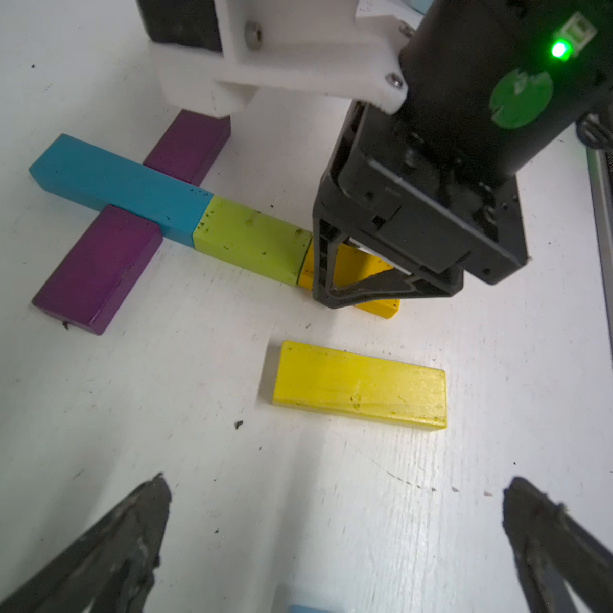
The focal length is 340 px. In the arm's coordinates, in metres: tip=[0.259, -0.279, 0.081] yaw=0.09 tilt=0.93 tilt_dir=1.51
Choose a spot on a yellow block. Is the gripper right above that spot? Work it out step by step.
Yellow block: pixel (325, 379)
Spot straight below the gripper: (304, 488)
Offset right in the picture ≈ 0.007 m
Offset up in the picture ≈ 0.047 m
Picture right, in the arm's axes = (cos(yaw), sin(yaw)) = (cos(0.09), sin(0.09)) = (0.996, 0.090)
Picture up, in the arm's axes = (-sin(yaw), cos(yaw)) = (-0.090, 0.996)
Move = offset right × picture right + offset up × picture up = 0.007 × (0.996, 0.090) + 0.047 × (-0.090, 0.996) = (0.003, 0.047) m
Target = tip + move = (0.259, -0.279) + (0.003, 0.047) = (0.262, -0.232) m
Distance to move = √(0.003² + 0.047²) = 0.047 m
Lined up (within 0.02 m)? 0.047 ≥ 0.02, so no
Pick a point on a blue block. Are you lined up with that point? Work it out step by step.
Blue block: pixel (83, 173)
Spot straight below the gripper: (304, 488)
Offset right in the picture ≈ -0.129 m
Offset up in the picture ≈ 0.144 m
Picture right, in the arm's axes = (cos(yaw), sin(yaw)) = (cos(0.09), sin(0.09)) = (0.996, 0.090)
Picture up, in the arm's axes = (-sin(yaw), cos(yaw)) = (-0.090, 0.996)
Move = offset right × picture right + offset up × picture up = -0.129 × (0.996, 0.090) + 0.144 × (-0.090, 0.996) = (-0.141, 0.132) m
Target = tip + move = (0.259, -0.279) + (-0.141, 0.132) = (0.118, -0.147) m
Distance to move = √((-0.141)² + 0.132²) = 0.193 m
Lined up (within 0.02 m)? 0.193 ≥ 0.02, so no
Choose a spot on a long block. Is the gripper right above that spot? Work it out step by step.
Long block: pixel (243, 237)
Spot straight below the gripper: (304, 488)
Offset right in the picture ≈ -0.041 m
Offset up in the picture ≈ 0.118 m
Picture right, in the arm's axes = (cos(yaw), sin(yaw)) = (cos(0.09), sin(0.09)) = (0.996, 0.090)
Picture up, in the arm's axes = (-sin(yaw), cos(yaw)) = (-0.090, 0.996)
Move = offset right × picture right + offset up × picture up = -0.041 × (0.996, 0.090) + 0.118 × (-0.090, 0.996) = (-0.051, 0.114) m
Target = tip + move = (0.259, -0.279) + (-0.051, 0.114) = (0.208, -0.165) m
Distance to move = √((-0.051)² + 0.114²) = 0.125 m
Lined up (within 0.02 m)? 0.125 ≥ 0.02, so no
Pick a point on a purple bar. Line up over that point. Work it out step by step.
Purple bar: pixel (83, 292)
Spot straight below the gripper: (304, 488)
Offset right in the picture ≈ -0.110 m
Offset up in the picture ≈ 0.078 m
Picture right, in the arm's axes = (cos(yaw), sin(yaw)) = (cos(0.09), sin(0.09)) = (0.996, 0.090)
Picture up, in the arm's axes = (-sin(yaw), cos(yaw)) = (-0.090, 0.996)
Move = offset right × picture right + offset up × picture up = -0.110 × (0.996, 0.090) + 0.078 × (-0.090, 0.996) = (-0.117, 0.068) m
Target = tip + move = (0.259, -0.279) + (-0.117, 0.068) = (0.142, -0.211) m
Distance to move = √((-0.117)² + 0.068²) = 0.135 m
Lined up to begin with (within 0.02 m)? 0.135 ≥ 0.02, so no
